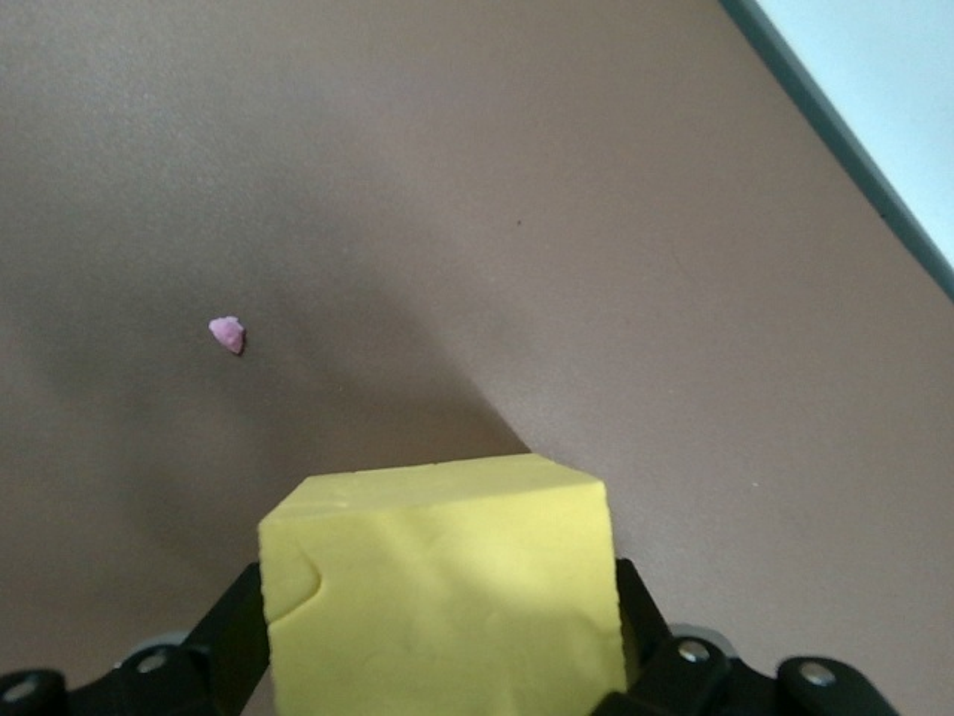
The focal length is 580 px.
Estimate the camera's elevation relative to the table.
around 16.3 centimeters

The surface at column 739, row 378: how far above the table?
around 0.0 centimeters

